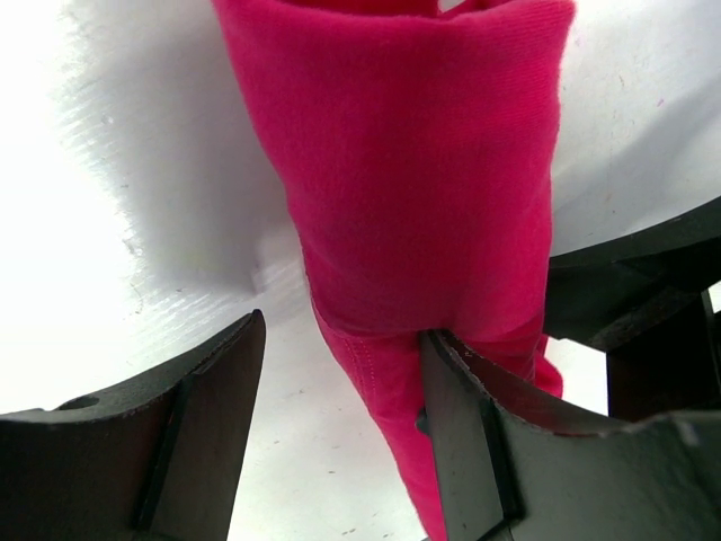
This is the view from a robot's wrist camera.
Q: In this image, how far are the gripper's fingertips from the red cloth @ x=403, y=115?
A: 72 millimetres.
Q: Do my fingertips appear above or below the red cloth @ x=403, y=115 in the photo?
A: Below.
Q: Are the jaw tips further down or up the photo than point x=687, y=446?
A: Up.
